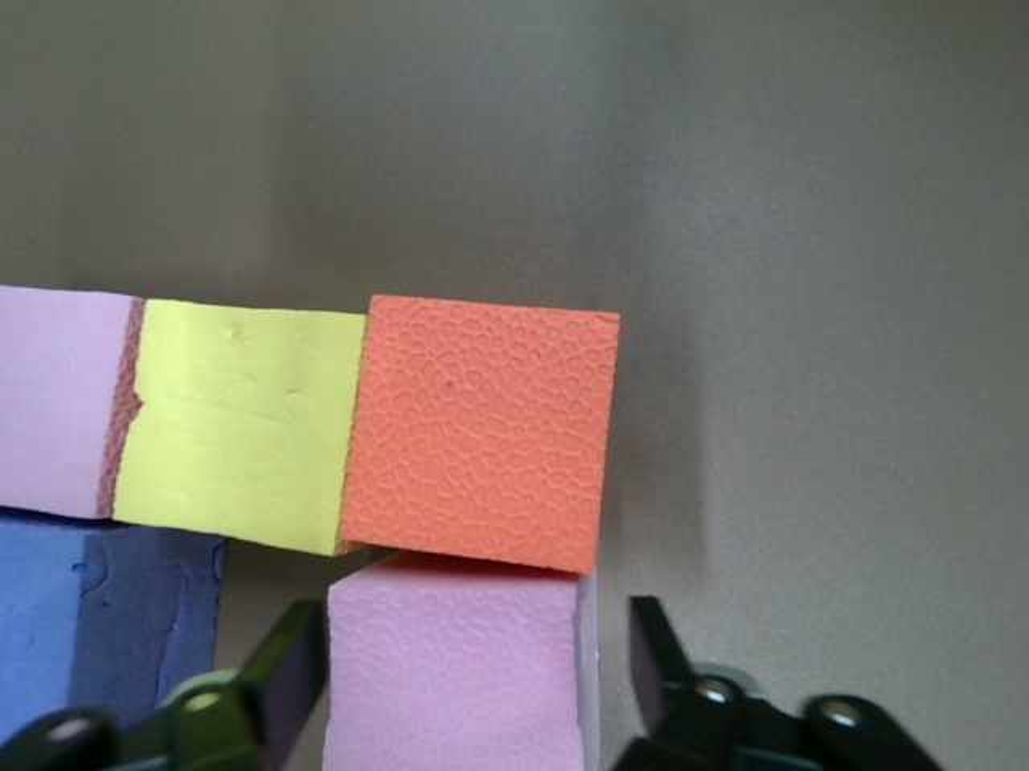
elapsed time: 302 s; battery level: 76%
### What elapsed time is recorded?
The recorded elapsed time is 302 seconds.

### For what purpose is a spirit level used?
A spirit level is used to check whether a surface is perfectly horizontal or vertical.

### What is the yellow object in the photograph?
It is a yellow block that appears to be made of foam.

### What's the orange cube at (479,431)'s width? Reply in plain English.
6.0 cm

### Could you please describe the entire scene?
A row of light purple, yellow and orange-red blocks extends from the left edge towards the middle of the view, with a blue block and a pinkish-purple block nearer to the bottom. Two dark gripper fingers reach in from the bottom edge, on either side of the pinkish-purple block. The surface behind the blocks is plain grey and otherwise empty.

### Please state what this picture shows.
The picture shows several colourful foam-like blocks on a plain grey surface, with the dark fingers of a gripper at the bottom edge.

